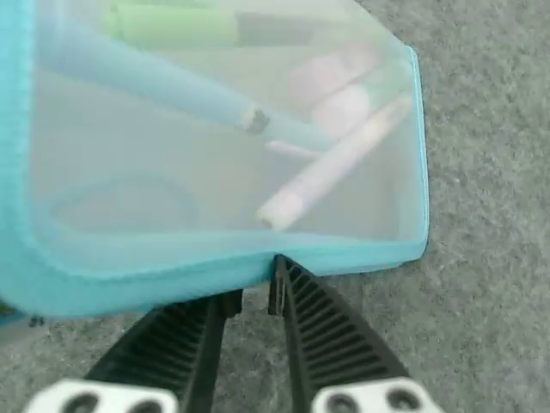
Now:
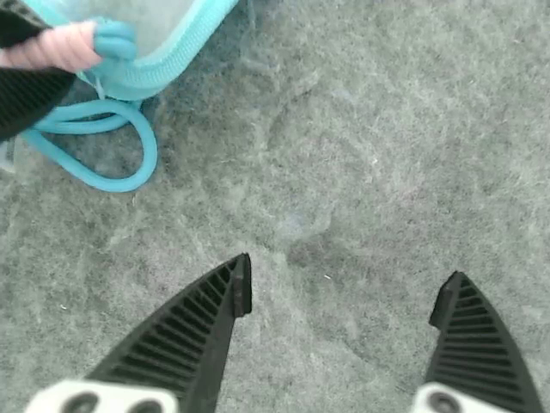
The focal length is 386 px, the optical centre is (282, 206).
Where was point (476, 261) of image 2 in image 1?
out of view
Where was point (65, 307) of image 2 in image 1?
out of view
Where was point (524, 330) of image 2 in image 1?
out of view
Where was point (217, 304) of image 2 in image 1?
on the gripper
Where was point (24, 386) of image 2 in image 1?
out of view
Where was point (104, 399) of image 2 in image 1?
on the gripper
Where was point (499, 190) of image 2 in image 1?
out of view
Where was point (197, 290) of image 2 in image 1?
on the gripper
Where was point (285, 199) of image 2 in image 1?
out of view
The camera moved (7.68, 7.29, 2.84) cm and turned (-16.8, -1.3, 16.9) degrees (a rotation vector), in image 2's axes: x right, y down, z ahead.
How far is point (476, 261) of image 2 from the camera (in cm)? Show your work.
Match in image 1: out of view, so can't triangulate
Estimated depth ~ 18.8 cm
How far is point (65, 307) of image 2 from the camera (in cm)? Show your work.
Match in image 1: out of view, so can't triangulate
Estimated depth ~ 17.7 cm
